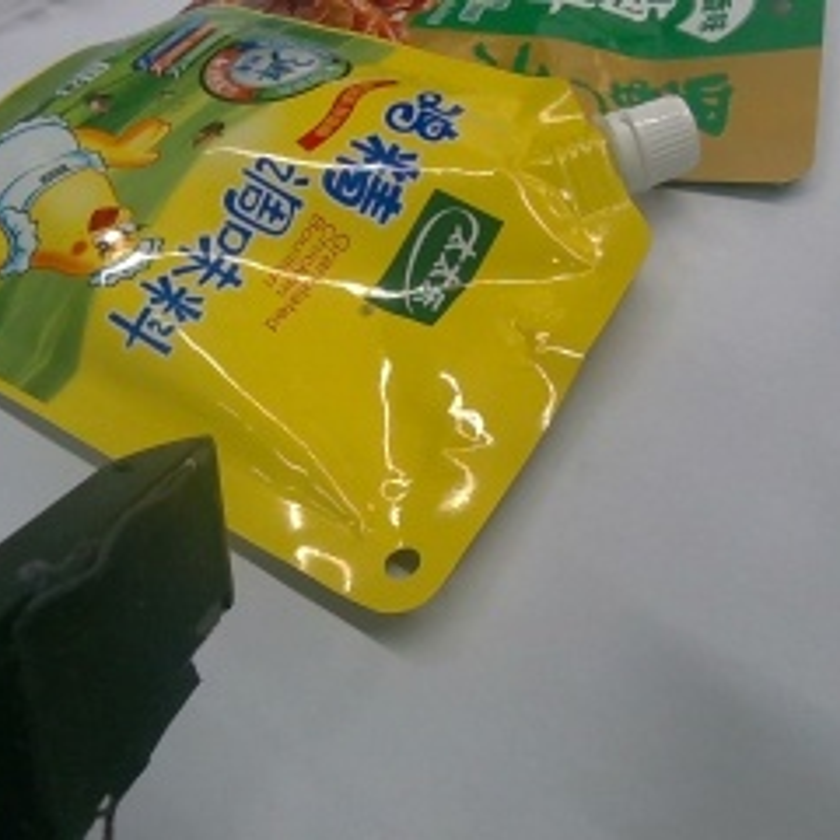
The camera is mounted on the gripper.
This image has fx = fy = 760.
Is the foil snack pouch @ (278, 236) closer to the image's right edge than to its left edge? No
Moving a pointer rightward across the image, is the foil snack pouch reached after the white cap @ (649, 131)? No
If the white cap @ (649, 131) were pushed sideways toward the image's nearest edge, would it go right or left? Right
